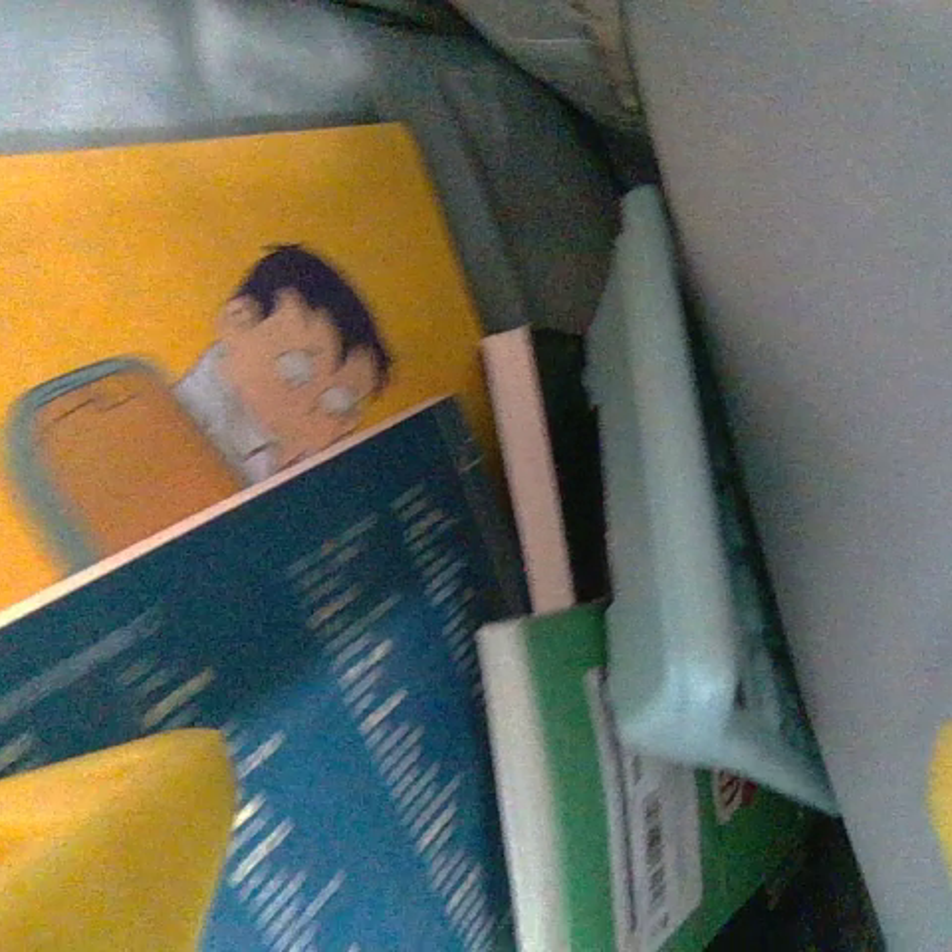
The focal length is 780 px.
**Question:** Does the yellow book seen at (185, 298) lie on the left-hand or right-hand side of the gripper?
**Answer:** left

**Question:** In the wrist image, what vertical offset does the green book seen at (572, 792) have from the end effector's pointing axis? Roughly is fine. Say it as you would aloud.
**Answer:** fifty-eight millimetres down

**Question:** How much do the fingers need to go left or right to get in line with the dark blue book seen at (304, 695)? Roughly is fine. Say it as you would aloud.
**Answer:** fifty-one millimetres to the left

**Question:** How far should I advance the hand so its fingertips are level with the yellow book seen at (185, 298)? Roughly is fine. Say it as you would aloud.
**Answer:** seventy-four millimetres

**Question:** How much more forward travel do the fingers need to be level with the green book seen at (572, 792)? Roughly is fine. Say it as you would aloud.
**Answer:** forty-seven millimetres

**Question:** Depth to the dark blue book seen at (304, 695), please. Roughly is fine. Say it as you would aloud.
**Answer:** one hundred forty-three millimetres

